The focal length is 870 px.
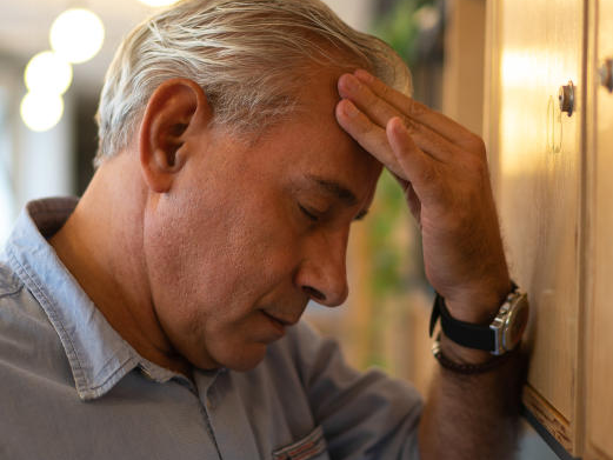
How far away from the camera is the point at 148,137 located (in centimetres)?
117

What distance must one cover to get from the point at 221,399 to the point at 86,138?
1688cm

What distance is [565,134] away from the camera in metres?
0.89

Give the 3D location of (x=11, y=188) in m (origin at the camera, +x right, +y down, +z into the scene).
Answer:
(-4.72, -0.66, 13.91)

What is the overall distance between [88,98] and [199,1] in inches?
633

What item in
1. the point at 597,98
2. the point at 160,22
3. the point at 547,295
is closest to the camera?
the point at 597,98

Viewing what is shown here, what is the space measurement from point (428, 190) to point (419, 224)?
0.12m

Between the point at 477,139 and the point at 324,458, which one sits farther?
the point at 324,458

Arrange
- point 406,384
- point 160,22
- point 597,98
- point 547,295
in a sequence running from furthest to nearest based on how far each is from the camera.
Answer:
point 406,384, point 160,22, point 547,295, point 597,98

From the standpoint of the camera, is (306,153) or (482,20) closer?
(306,153)

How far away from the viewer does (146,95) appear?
122 centimetres

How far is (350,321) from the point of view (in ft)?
30.5

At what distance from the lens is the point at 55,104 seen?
21.2ft

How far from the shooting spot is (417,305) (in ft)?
11.2

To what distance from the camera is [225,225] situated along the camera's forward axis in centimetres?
115

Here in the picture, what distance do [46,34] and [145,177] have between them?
1080 cm

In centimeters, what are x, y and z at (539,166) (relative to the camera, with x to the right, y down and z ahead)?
(27, -7, 103)

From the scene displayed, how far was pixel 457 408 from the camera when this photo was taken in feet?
4.42

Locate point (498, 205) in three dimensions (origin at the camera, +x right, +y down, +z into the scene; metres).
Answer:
(0.30, -0.04, 1.36)

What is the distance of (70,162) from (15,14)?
6.46 metres

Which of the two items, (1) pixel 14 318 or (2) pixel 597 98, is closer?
(2) pixel 597 98

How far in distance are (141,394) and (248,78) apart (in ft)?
1.47

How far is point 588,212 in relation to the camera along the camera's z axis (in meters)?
0.82
